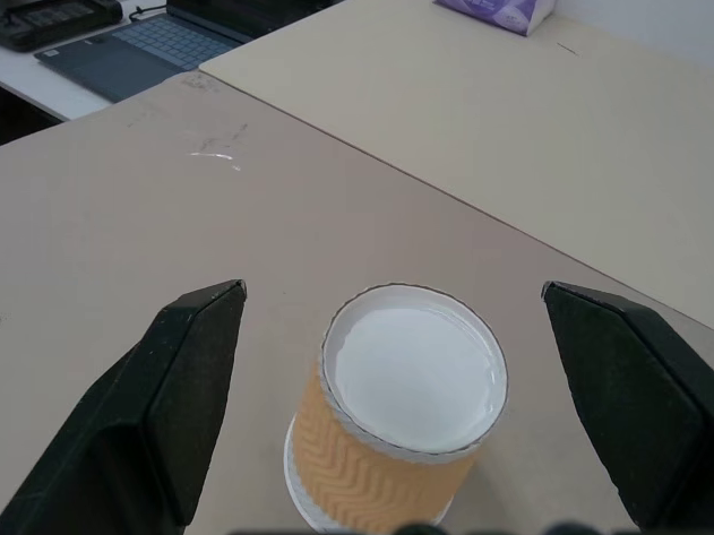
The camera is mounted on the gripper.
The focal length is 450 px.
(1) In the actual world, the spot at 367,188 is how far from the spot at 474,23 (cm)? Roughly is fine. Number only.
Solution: 39
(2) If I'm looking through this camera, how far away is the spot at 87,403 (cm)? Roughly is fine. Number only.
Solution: 6
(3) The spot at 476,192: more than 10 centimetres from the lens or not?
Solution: yes
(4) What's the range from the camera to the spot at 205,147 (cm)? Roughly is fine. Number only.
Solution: 30
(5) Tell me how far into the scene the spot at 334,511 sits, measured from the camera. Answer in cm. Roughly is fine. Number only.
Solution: 14
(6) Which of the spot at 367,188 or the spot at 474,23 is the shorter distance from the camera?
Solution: spot at 367,188
